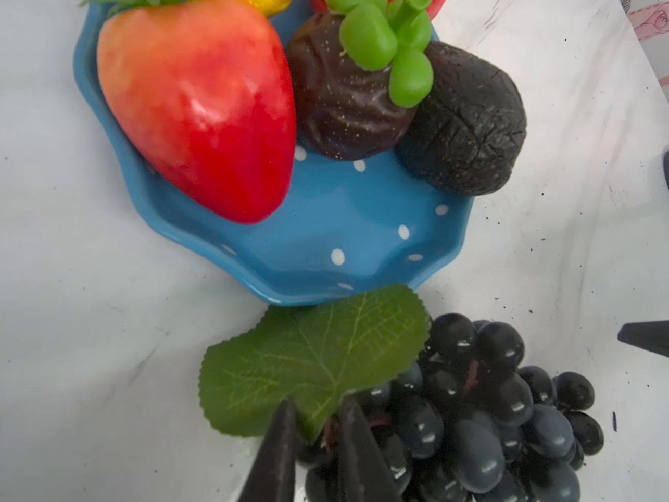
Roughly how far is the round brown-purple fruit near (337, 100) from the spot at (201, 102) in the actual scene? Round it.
5 cm
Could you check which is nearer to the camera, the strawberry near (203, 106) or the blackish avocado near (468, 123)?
the strawberry
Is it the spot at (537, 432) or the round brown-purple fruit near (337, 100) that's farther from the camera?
the spot at (537, 432)
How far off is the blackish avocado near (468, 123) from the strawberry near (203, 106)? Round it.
11 cm
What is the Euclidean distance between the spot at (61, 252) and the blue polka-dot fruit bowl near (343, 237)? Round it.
11 cm
